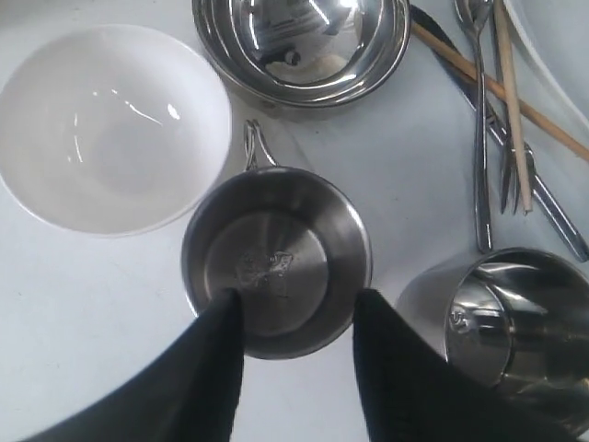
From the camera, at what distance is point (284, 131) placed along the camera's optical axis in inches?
11.42

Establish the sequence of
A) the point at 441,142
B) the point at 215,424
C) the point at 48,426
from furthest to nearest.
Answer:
the point at 441,142, the point at 215,424, the point at 48,426

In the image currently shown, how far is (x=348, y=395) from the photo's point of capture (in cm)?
25.4

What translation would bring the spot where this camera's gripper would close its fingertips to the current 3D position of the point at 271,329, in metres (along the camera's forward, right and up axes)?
(0.137, -0.015, -0.041)

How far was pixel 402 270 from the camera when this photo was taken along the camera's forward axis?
0.277 m

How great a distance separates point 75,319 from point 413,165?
22.0cm

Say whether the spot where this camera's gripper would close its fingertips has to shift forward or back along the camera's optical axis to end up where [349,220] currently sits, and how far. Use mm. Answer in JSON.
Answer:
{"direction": "forward", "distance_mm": 90}

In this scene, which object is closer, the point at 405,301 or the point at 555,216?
the point at 405,301

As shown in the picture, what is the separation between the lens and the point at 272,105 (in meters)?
0.292

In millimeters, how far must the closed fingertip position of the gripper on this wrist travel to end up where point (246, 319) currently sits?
145

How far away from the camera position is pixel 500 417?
2.56 inches

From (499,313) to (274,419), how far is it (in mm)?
145

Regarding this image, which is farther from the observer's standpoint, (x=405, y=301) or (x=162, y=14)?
(x=162, y=14)

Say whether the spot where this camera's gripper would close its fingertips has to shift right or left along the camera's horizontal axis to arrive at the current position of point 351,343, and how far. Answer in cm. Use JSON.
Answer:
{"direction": "right", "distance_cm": 3.1}

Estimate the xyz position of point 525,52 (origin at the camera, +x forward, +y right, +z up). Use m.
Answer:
(0.321, 0.163, 0.104)

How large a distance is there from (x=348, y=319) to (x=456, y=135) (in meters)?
0.170

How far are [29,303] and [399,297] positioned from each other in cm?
20.6

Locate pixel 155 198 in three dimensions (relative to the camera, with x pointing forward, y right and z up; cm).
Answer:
(26.6, -8.1, 0.1)

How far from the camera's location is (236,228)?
26.9cm

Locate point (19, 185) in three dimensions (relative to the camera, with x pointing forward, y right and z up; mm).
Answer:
(212, -127, 7)

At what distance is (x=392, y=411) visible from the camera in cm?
9.7

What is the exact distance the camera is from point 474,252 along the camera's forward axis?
28.7 cm

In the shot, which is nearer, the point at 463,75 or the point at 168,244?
the point at 168,244

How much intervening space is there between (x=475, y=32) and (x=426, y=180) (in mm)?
114

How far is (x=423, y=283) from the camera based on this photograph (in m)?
0.249

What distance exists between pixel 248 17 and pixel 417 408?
0.235 metres

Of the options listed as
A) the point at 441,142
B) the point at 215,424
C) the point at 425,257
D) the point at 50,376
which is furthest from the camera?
the point at 441,142
